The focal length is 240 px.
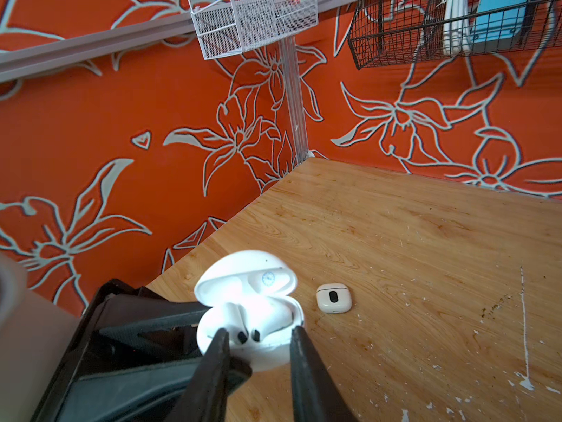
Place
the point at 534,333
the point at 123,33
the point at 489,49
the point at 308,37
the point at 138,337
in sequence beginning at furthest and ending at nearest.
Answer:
1. the point at 308,37
2. the point at 123,33
3. the point at 489,49
4. the point at 534,333
5. the point at 138,337

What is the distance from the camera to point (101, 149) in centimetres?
43.0

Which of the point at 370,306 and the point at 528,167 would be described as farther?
the point at 528,167

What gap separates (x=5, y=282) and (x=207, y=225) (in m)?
0.586

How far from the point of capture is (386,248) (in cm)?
47.4

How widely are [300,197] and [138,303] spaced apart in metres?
0.553

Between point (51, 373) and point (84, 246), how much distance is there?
0.443 m

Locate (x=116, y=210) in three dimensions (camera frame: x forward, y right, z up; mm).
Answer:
(477, -354, 1)

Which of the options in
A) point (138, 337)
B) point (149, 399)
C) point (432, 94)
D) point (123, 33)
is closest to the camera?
point (149, 399)

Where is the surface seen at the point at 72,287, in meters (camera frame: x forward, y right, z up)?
(0.454, -0.431, -0.148)

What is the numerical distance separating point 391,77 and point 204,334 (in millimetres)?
663

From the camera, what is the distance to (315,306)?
0.407 m

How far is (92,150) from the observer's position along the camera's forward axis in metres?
0.420

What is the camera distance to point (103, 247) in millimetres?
478

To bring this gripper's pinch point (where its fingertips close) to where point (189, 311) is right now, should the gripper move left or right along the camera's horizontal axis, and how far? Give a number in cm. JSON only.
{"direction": "left", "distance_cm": 3.7}

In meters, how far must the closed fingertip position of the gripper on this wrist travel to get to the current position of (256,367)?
0.020

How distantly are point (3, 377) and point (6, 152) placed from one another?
433mm

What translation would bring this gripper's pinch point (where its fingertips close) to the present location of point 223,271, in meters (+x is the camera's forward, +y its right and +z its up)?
(0.009, -0.017, 0.022)

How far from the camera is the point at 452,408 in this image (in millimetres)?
287

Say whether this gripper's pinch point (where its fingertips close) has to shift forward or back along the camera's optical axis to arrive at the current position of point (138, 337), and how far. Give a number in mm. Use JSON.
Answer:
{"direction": "forward", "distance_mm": 27}

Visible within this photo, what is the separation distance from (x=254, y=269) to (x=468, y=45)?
1.505 feet

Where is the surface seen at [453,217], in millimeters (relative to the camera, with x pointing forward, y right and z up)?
(503, 339, -11)

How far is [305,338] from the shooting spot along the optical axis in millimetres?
87

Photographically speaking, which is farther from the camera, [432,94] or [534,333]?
[432,94]

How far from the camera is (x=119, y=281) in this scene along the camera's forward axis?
0.157 metres

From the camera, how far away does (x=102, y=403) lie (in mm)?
94
